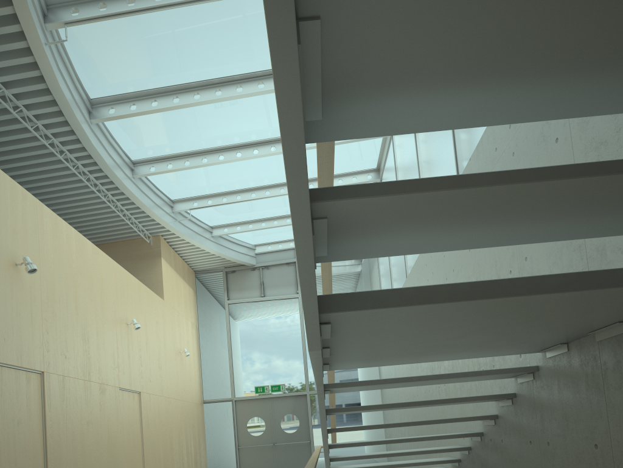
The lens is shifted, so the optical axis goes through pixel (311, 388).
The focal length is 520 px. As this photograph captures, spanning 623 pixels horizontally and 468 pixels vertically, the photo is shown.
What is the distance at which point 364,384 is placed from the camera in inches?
144

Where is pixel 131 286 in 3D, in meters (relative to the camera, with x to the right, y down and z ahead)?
(-3.15, -1.79, 9.02)

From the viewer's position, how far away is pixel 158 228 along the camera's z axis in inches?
423

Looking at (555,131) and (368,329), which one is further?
(555,131)

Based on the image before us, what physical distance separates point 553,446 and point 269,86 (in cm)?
628

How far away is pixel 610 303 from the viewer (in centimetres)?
207

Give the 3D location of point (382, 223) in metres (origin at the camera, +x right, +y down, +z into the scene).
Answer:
(0.21, -0.48, 1.50)

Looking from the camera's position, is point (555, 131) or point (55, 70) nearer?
point (555, 131)

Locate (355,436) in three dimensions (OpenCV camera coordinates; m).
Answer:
(1.16, 1.25, 13.53)

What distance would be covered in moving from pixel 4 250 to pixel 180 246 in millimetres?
6911

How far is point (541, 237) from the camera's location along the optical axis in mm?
1740

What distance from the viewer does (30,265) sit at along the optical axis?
5526mm

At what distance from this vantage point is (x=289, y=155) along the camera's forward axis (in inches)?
43.6

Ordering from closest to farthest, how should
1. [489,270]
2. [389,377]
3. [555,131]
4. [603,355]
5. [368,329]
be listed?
[368,329], [603,355], [555,131], [489,270], [389,377]

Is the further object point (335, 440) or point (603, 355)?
point (335, 440)

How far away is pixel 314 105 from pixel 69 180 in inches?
333

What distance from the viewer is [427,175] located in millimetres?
6562

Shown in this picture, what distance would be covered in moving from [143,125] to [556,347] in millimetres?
7248

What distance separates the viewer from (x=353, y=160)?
32.9ft

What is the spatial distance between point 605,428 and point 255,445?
1120cm

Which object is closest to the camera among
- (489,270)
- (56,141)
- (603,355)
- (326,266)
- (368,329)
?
(368,329)

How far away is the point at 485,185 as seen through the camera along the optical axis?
132cm

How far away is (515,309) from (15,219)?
18.4ft
